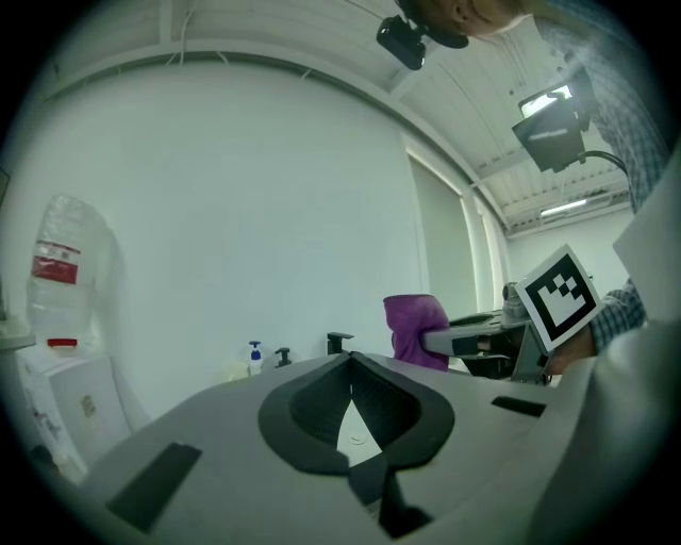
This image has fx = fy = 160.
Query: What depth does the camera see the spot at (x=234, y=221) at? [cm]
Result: The depth is 52.9 cm.
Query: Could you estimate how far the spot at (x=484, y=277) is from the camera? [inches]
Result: 84.2 in or so.
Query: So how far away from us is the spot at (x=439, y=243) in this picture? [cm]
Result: Looks like 154.1 cm.
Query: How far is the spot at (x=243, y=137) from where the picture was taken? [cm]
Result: It's about 56.5 cm away.
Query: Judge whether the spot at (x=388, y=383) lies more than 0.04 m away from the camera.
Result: yes
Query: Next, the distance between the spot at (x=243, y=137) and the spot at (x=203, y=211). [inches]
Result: Best guess: 16.9 in.
